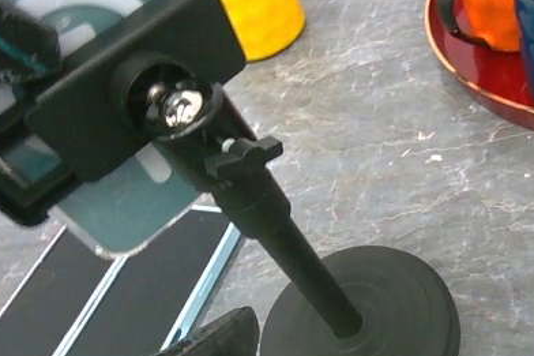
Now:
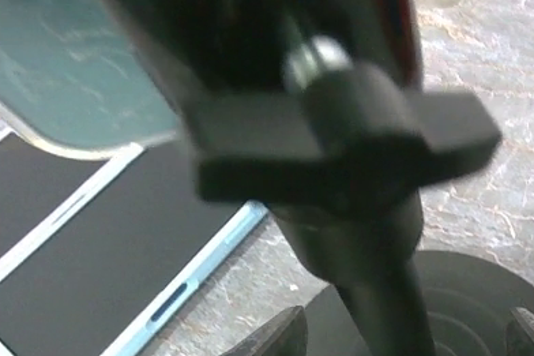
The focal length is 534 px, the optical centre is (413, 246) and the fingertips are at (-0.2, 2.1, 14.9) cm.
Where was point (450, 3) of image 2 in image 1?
[306, 102]
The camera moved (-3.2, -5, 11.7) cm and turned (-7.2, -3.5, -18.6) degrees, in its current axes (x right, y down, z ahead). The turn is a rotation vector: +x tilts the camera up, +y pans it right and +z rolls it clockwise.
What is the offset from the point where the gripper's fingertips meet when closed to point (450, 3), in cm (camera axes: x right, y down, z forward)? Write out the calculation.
In image 1: (306, 102)
Lens distortion: small
Corrected for the turn = (306, 102) rotated by (7.2, 3.5, 18.6) degrees = (399, 7)
Disparity in x = 399 - 450 = -51 px
Pixels from centre = 399 - 413 = -14 px
Depth = (focal length * move right - pixels from centre * move ahead) / disparity = (534 * (-3.2) - (-14) * 11.7) / (-51) = (-1708.8 - (-163.8)) / (-51) = -1545 / (-51) = 30.3 cm
Right of the camera = (x - centre x) * depth / focal length = (450 - 413) * 30.3 / 534 = 2.1 cm
Down from the camera = (y - centre y) * depth / focal length = (3 - 246) * 30.3 / 534 = -13.8 cm
From the fingertips = (right, down, depth) - fingertips = (2.1, -13.8, 30.3) - (-0.2, 2.1, 14.9) = (2.3, -15.9, 15.4) cm
Between the fingers? no
